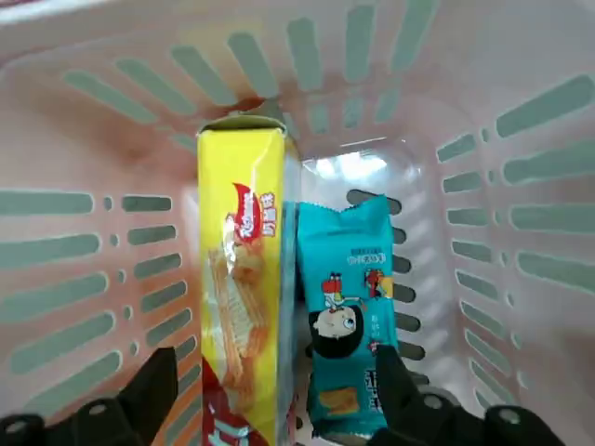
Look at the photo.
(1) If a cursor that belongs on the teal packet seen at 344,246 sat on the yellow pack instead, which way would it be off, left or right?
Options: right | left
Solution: left
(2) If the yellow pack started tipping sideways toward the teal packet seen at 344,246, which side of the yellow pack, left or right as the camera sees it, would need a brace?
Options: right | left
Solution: right
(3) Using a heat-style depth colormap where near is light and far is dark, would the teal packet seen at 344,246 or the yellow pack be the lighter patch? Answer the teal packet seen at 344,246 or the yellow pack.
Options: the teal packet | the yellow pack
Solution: the yellow pack
